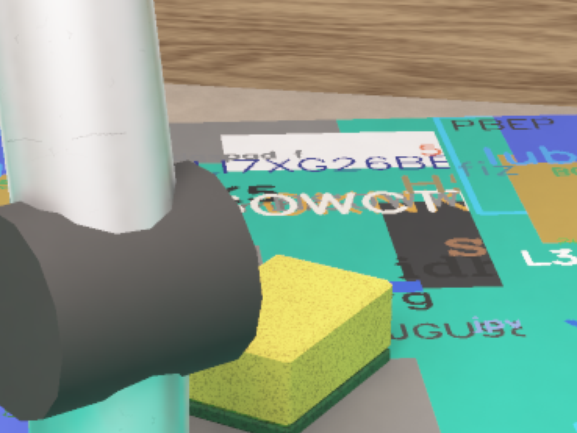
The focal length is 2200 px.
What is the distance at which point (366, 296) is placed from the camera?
885 mm

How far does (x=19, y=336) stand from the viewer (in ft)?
2.166

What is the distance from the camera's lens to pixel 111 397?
2.202 ft

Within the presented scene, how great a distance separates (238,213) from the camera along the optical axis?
2.227ft

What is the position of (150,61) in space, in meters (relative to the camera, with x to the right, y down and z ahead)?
(-0.041, -0.047, 0.659)

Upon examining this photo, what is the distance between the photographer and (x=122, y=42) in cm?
64.9

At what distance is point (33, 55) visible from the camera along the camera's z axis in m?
0.646

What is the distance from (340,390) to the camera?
0.877 meters

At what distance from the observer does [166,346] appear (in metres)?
0.665

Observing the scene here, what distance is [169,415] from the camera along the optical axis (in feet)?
2.247

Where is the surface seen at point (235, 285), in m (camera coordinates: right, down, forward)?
(-0.016, 0.021, 0.674)
